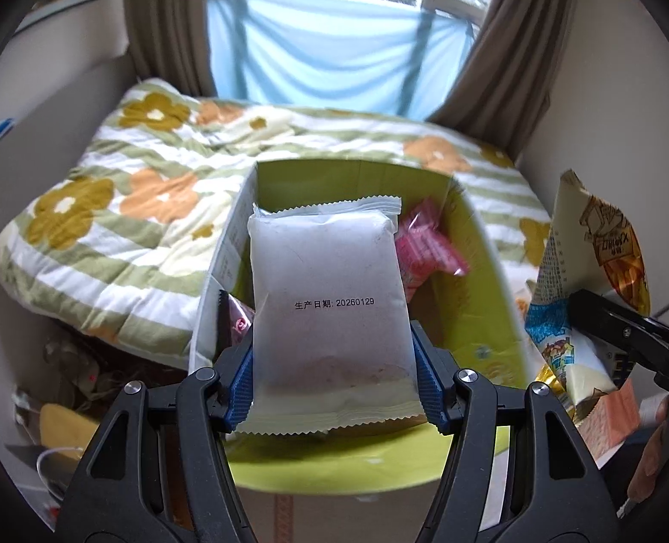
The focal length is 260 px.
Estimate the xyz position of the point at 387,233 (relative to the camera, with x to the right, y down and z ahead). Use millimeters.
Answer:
(23, -16, 111)

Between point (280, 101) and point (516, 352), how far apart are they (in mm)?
1400

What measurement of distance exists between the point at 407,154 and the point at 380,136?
0.468ft

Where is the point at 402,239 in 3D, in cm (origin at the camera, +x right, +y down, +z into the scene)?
(8.2, -3.8, 30.8)

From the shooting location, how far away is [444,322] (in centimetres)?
30.5

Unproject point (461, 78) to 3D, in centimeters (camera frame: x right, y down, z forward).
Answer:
(61.6, -92.4, 90.5)

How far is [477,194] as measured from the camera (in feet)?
2.762

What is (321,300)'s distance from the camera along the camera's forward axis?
0.097 metres

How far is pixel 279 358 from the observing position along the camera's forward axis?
0.300ft

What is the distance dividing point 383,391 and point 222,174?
84.0 centimetres

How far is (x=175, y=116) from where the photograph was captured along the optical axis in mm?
793

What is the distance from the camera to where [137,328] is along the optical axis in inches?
17.27

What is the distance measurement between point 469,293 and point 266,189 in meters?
0.265

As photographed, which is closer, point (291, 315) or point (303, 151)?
point (291, 315)

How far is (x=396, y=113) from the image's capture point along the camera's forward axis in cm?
120.6

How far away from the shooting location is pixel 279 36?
845 millimetres

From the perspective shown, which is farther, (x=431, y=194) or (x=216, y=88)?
(x=216, y=88)

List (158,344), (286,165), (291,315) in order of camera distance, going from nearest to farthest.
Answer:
1. (291,315)
2. (286,165)
3. (158,344)

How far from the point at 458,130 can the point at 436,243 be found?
125.1 centimetres

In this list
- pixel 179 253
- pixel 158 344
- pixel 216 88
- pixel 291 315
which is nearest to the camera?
pixel 291 315

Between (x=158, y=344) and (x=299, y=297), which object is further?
(x=158, y=344)

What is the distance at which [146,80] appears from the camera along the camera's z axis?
0.739m

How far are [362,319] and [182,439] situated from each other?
7.2 cm
